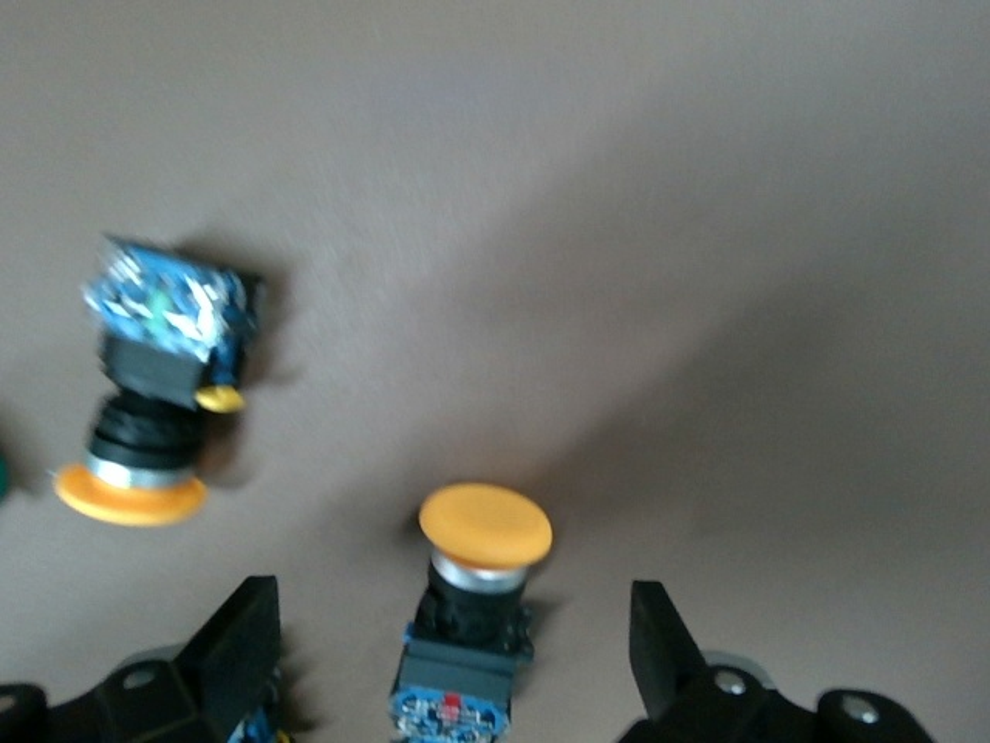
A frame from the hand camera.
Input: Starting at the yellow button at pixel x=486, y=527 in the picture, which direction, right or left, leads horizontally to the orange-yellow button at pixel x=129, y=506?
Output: left
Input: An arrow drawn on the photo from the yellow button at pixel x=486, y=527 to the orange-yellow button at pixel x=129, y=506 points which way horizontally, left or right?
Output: left
